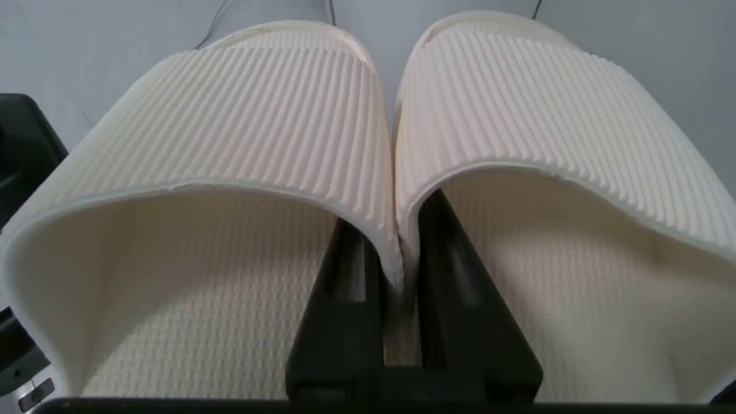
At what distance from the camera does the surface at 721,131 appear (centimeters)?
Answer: 37.0 centimetres
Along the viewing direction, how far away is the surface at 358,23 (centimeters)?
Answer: 46.6 centimetres
